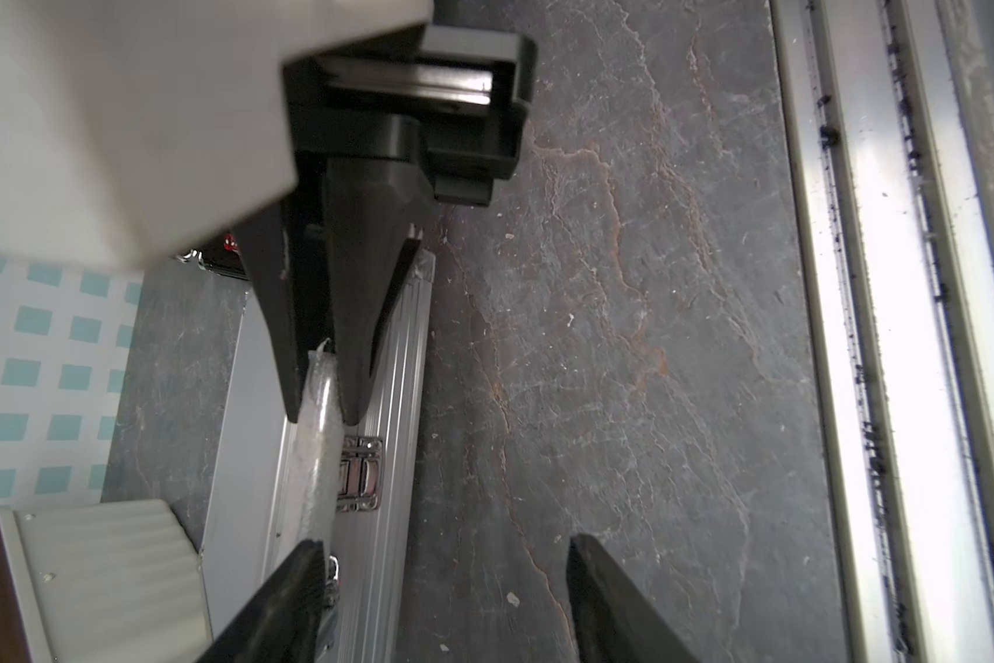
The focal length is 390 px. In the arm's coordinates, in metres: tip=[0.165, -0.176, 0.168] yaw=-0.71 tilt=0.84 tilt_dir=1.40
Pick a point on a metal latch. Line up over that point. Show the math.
Metal latch: at (363, 450)
Going straight down, the gripper lands at: (580, 486)
Error right in the picture ≈ -0.057 m
Error up in the picture ≈ 0.022 m
Picture right, in the arm's axes = (cos(yaw), sin(yaw)) = (cos(-0.71), sin(-0.71)) = (0.758, -0.652)
Picture up, in the arm's axes = (-sin(yaw), cos(yaw)) = (0.652, 0.758)
Move = error right · picture right + error up · picture up = -0.057 · (0.758, -0.652) + 0.022 · (0.652, 0.758) = (-0.029, 0.054) m
New position = tip + move = (0.165, -0.176) + (-0.029, 0.054) = (0.136, -0.122) m
Distance to move = √((-0.029)² + 0.054²) = 0.061 m
Lined up before the move (within 0.02 m)? 0.061 ≥ 0.02, so no
